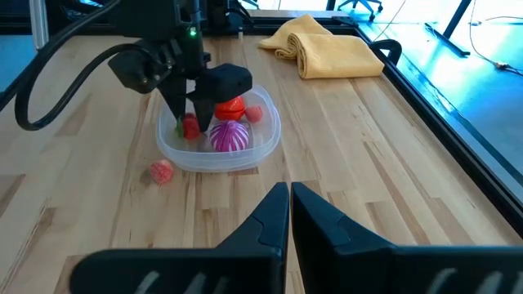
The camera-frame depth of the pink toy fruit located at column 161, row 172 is 35.0cm.
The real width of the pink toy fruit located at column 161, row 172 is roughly 2.9cm.
